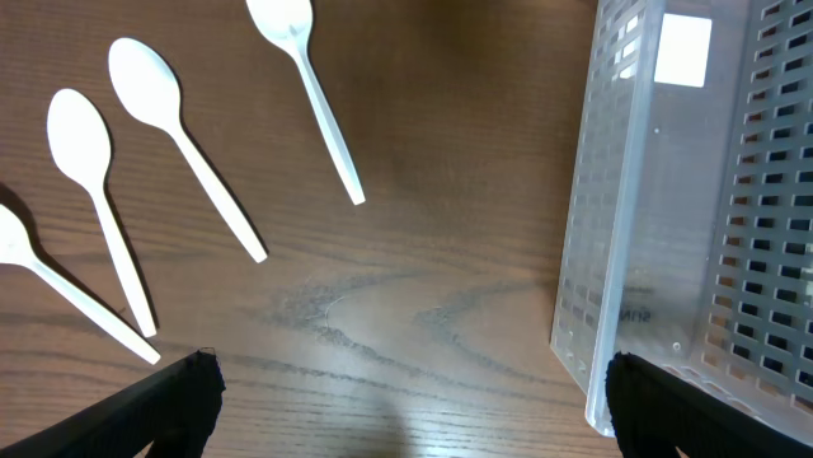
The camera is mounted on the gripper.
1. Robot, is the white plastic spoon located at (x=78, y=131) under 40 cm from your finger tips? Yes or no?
yes
